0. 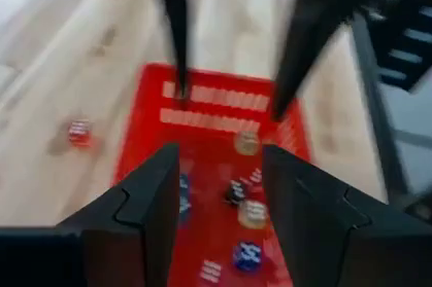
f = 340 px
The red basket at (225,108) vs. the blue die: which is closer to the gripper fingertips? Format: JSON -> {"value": "blue die"}
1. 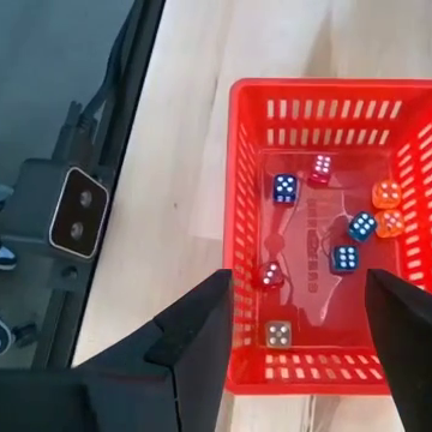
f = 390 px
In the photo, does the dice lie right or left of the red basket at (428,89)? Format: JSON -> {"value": "left"}
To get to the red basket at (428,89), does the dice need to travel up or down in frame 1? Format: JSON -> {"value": "up"}
